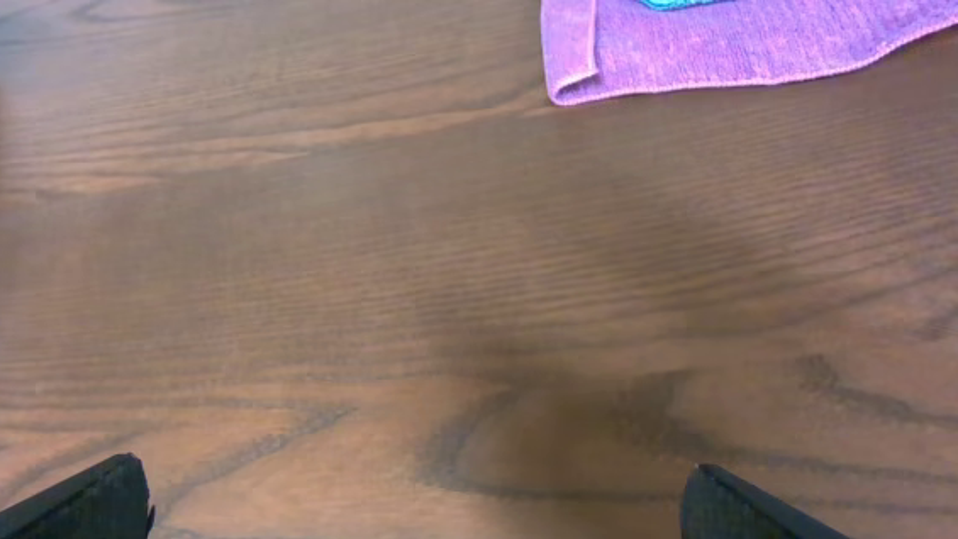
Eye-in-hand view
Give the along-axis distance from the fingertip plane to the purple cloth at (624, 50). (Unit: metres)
0.313 m
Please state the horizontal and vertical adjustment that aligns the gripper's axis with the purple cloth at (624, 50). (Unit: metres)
0.135 m to the right; 0.073 m up
